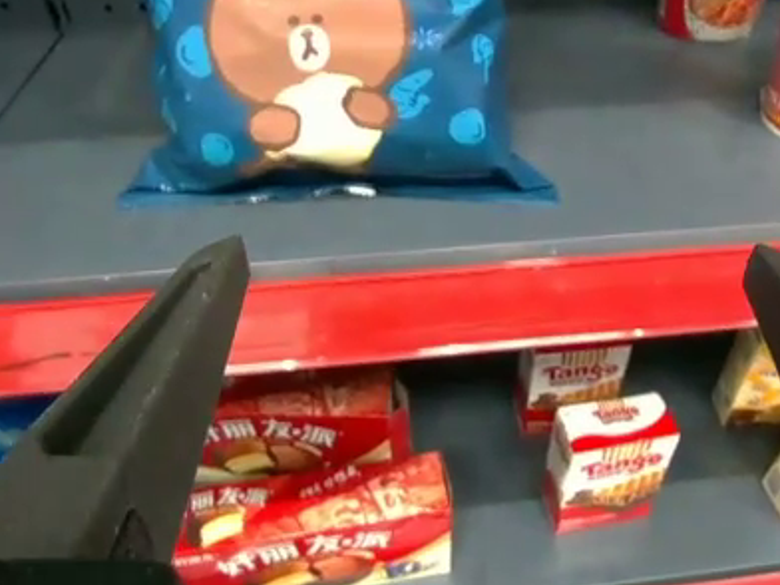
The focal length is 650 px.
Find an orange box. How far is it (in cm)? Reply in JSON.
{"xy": [613, 438], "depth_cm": 56.0}
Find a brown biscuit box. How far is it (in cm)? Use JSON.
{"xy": [301, 536], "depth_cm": 51.7}
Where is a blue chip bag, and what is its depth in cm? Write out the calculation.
Position in the image: (331, 20)
Opposite edges: (156, 61), (504, 61)
Apparent size = 504 - 156 = 348 px
True size: about 15.8 cm
Distance from the camera = focal length * true size / apparent size = 650 * 15.8 / 348 = 29.5 cm
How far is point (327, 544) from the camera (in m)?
0.53
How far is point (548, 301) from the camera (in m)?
0.30
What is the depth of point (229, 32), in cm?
27.7
